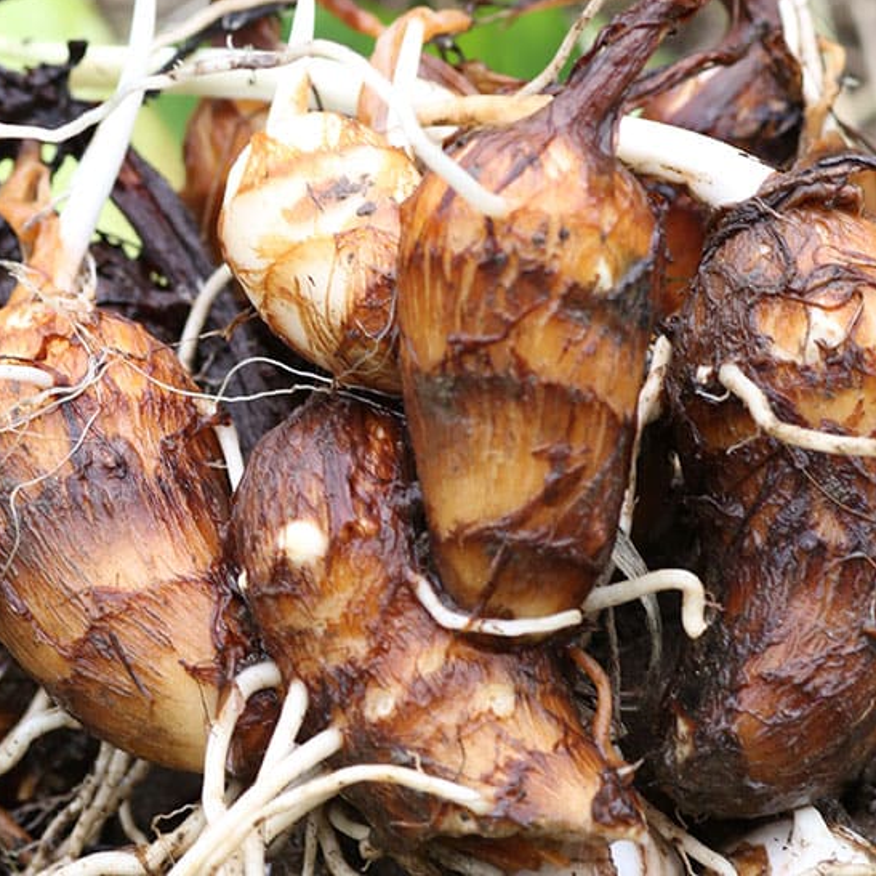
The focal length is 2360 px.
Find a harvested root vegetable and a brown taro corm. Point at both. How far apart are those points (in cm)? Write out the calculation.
Harvested root vegetable: pixel (807, 510), depth ~ 29.9 cm
Brown taro corm: pixel (532, 333), depth ~ 28.2 cm
Offset in the image plane ~ 4.3 cm
Depth offset = 29.9 - 28.2 = 1.7 cm
Total distance = sqrt(offset in the image plane**2 + depth offset**2) = sqrt(4.3**2 + 1.7**2) = 4.6 cm
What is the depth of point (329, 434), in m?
0.305
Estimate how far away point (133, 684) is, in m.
0.307
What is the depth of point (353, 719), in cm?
29.5
